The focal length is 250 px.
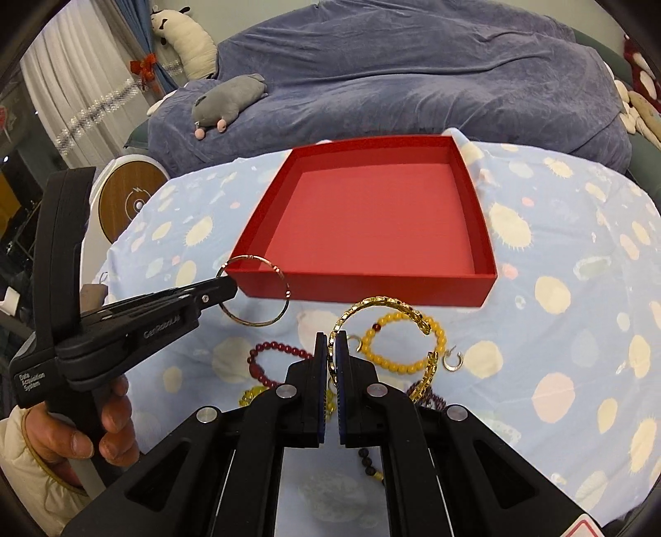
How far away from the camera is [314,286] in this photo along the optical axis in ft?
0.729

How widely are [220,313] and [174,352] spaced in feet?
0.260

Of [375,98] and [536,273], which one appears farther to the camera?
[375,98]

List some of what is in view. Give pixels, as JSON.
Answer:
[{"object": "gold chain bracelet", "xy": [384, 302]}]

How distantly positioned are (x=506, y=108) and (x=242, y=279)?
933mm

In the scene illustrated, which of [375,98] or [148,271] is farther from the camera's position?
[375,98]

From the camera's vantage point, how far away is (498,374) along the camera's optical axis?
164 millimetres

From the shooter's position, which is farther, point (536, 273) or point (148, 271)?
point (148, 271)

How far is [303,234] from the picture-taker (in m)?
0.307

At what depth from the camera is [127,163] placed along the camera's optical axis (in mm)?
804

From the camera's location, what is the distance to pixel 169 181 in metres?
0.599

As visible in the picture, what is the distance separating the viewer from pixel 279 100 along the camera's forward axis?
3.049 ft

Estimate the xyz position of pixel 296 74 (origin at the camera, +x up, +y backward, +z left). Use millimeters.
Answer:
(1055, -1013, 187)

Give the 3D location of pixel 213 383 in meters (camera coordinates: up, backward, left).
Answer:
(-0.105, -0.221, 0.118)

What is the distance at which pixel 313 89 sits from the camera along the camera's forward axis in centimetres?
96.0

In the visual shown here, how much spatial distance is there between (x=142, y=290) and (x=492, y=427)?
1.592 ft

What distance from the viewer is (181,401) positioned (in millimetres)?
215

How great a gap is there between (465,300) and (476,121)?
770mm
